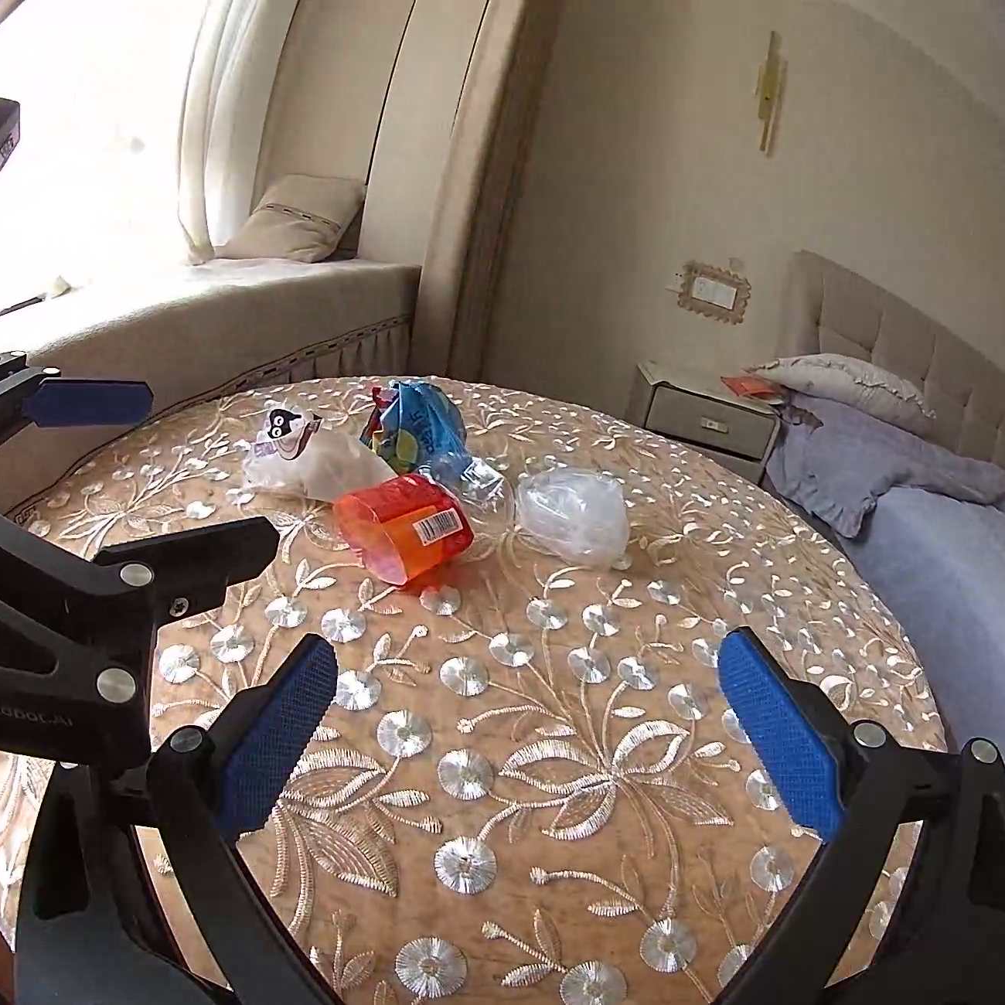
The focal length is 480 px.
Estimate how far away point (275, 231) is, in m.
1.070
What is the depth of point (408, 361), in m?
1.218
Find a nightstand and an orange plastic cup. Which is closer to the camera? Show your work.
Nightstand: pixel (676, 403), depth ≈ 144.3 cm
Orange plastic cup: pixel (406, 525), depth ≈ 26.5 cm
Comparison: 26.5 < 144.3
Answer: orange plastic cup
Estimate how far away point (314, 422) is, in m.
0.299
